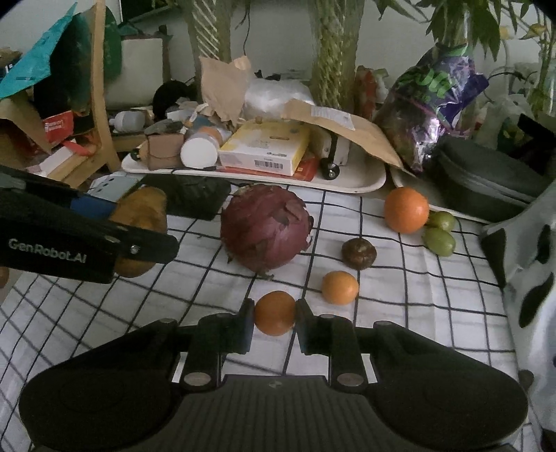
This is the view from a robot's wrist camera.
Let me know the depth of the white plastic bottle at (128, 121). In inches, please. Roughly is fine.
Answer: It's about 28 inches away.
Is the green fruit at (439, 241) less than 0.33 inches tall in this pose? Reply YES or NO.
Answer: NO
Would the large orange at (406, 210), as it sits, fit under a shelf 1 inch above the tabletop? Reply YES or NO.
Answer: NO
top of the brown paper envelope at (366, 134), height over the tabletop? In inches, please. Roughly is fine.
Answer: It reaches 3 inches.
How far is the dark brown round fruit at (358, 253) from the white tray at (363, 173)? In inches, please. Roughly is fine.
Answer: I'd say 7 inches.
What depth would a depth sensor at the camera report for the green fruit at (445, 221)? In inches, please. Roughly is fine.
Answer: 10 inches.
